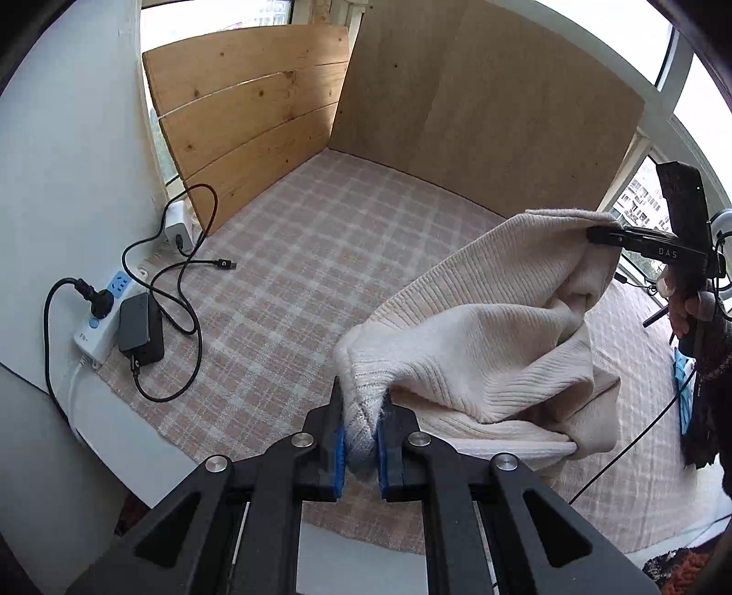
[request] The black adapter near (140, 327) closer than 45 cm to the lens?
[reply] Yes
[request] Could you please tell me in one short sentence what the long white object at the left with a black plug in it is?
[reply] It is a power strip.
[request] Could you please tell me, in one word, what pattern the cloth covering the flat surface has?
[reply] Plaid
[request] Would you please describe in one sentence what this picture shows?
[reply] A black gripper in the foreground and another handheld one at the right hold a cream ribbed knit item over a checked cloth, with cables and wooden boards nearby.
